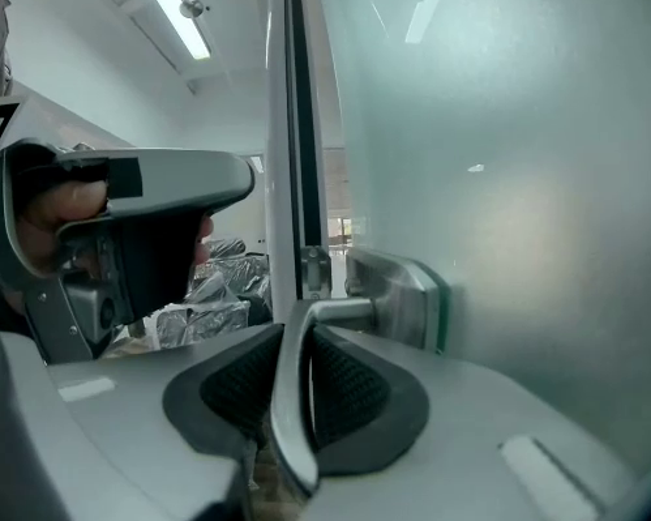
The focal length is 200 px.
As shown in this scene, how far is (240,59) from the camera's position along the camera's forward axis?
1.98m

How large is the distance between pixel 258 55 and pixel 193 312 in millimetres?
3605

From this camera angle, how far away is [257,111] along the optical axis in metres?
2.63

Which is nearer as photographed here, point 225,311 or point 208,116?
point 225,311

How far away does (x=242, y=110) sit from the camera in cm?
259.9

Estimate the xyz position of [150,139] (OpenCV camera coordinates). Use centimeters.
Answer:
(-255.4, -172.5, 190.5)

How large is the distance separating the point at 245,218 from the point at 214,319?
2435 millimetres

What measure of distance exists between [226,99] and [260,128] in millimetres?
928

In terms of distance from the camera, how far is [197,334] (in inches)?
33.81

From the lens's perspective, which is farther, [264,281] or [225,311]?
[264,281]

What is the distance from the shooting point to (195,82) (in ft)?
7.36

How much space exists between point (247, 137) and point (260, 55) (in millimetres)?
1384

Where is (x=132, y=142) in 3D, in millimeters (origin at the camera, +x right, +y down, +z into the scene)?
(-2546, -1491, 1608)

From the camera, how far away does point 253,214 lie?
9.812 ft

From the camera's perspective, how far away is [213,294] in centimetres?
92.1

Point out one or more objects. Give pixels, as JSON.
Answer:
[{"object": "brushed metal lever handle", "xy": [290, 409]}]

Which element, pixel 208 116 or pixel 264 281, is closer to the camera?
pixel 264 281

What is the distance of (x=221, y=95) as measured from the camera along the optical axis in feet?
8.15
